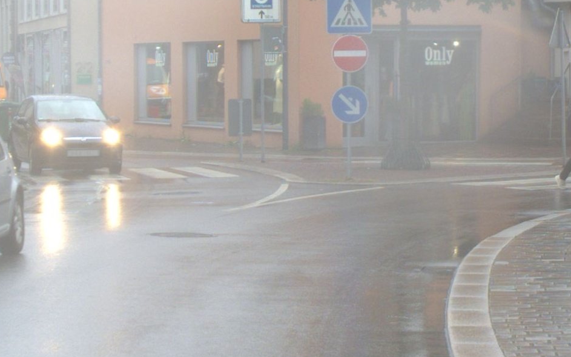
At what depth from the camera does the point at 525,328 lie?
1402 cm

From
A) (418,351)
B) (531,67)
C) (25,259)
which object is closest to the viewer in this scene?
(25,259)

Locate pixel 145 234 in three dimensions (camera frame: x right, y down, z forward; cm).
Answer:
(-154, 61, 2270)

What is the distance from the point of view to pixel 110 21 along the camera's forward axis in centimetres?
6655

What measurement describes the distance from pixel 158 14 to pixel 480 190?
27.3 meters

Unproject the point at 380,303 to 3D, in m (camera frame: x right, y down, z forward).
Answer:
(1.53, 1.99, 33.50)

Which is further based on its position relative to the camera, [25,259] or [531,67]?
[531,67]

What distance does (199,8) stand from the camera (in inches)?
2211

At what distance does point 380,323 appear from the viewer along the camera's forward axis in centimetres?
3349

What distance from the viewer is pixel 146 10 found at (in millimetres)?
60150

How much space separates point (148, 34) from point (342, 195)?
90.2 feet

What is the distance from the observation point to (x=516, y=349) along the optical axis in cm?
1299

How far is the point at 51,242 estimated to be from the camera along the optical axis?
21.8 m

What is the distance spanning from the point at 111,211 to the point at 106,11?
1165 inches

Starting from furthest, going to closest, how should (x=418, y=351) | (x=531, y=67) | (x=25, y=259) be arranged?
(x=531, y=67)
(x=418, y=351)
(x=25, y=259)

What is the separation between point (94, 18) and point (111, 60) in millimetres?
1465

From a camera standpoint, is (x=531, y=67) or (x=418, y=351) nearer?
(x=418, y=351)

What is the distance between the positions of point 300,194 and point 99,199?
7723mm

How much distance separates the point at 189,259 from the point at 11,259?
1.68 metres

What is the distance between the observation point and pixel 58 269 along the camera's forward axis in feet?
59.0

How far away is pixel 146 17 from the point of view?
2367 inches

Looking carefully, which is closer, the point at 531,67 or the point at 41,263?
the point at 41,263

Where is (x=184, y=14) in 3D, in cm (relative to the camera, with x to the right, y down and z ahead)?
(-279, -449, 5709)
